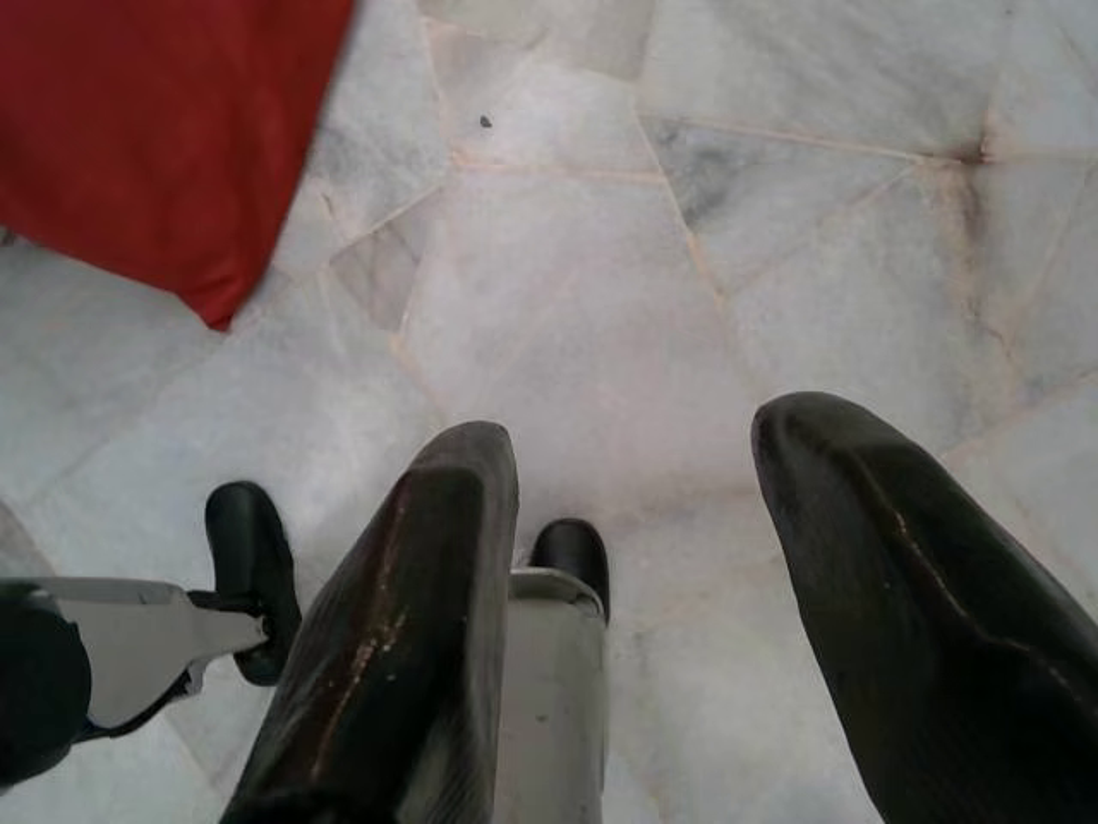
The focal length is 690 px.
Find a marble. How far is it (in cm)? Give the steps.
Location: (894, 76)
Edge pixels: (642, 77), (995, 77)
Size in the image = 995 - 642 = 353 px
Physical size ≈ 32.6 cm
Depth = focal length · physical size / size in the image = 690 · 32.6 / 353 = 63.7 cm
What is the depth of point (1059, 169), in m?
0.633
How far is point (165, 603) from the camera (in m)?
0.440
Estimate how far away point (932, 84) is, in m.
0.640
